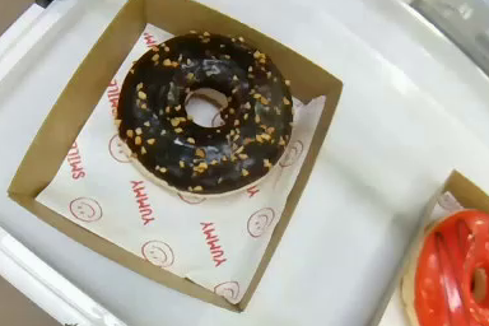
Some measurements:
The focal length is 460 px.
Query: Is the dark chocolate donut at pixel (195,158) skinnier than 4 cm?
[A] Yes
[B] No
Result: B
Query: camera frame: the location of the red glazed donut at pixel (464,288) relative to the dark chocolate donut at pixel (195,158), as left/right, up/down, forward/back distances?
[A] left: 15.0 cm, down: 6.8 cm, forward: 0.7 cm
[B] left: 15.0 cm, up: 6.8 cm, forward: 0.7 cm
[C] right: 15.0 cm, up: 6.8 cm, forward: 0.7 cm
[D] right: 15.0 cm, down: 6.8 cm, forward: 0.7 cm
Result: D
